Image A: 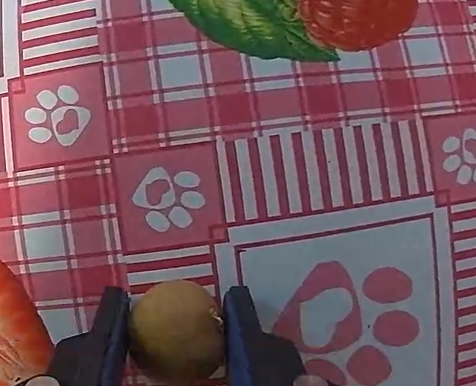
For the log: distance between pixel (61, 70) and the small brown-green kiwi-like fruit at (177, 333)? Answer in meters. Approx. 0.083 metres
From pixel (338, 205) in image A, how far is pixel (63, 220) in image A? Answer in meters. Approx. 0.081 metres
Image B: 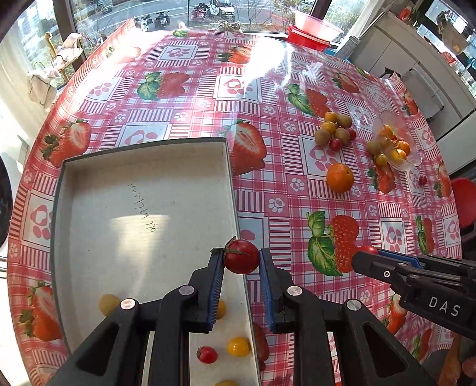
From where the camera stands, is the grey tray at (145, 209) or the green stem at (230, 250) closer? The green stem
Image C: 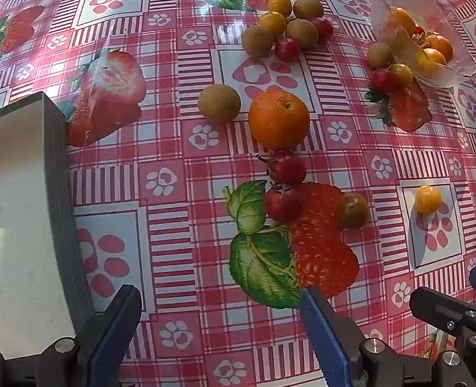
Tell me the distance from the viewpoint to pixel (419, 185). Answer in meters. Approx. 0.197 metres
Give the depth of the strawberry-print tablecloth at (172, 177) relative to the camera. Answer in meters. Approx. 0.173 metres
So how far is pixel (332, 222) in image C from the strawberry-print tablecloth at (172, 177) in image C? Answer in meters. Approx. 0.108 metres
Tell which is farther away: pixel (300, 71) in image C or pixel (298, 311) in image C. Pixel (300, 71) in image C
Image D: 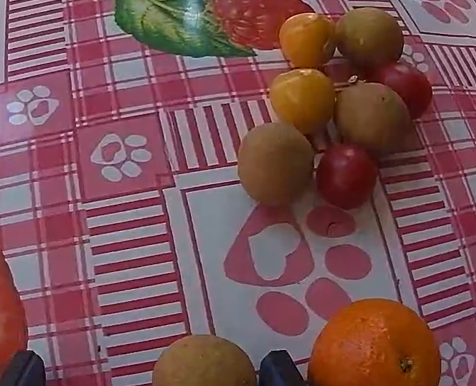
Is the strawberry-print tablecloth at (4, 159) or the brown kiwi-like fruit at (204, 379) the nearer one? The brown kiwi-like fruit
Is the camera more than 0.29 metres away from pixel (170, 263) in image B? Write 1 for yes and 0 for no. 0
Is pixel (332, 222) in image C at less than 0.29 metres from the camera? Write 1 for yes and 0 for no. 1
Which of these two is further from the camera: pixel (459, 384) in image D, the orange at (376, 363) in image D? Pixel (459, 384) in image D
